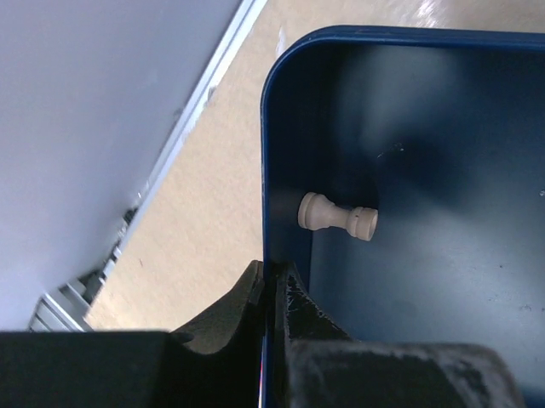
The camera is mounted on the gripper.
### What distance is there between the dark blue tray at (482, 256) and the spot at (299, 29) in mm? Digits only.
118

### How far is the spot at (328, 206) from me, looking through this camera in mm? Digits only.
152

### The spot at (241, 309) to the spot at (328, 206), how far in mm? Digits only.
73

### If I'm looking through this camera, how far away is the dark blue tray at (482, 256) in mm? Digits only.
140

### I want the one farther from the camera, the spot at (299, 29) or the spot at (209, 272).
spot at (209, 272)

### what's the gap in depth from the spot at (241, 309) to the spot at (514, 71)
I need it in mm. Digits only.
23

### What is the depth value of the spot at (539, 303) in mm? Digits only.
135

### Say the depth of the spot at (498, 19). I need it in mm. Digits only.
116

